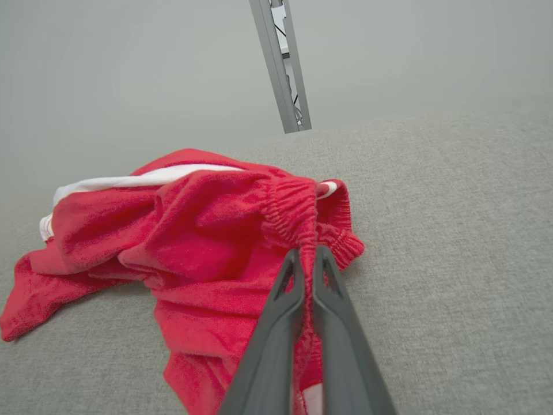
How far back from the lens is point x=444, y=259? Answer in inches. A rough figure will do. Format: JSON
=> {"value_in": 7}
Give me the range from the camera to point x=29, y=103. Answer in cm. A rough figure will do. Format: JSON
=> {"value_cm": 73}
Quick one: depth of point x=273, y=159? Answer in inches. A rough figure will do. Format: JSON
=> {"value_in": 13}
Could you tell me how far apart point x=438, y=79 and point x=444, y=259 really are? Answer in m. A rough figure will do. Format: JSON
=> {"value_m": 0.58}
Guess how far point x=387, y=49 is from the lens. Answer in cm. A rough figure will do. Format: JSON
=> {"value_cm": 58}
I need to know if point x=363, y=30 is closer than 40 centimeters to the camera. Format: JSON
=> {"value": false}
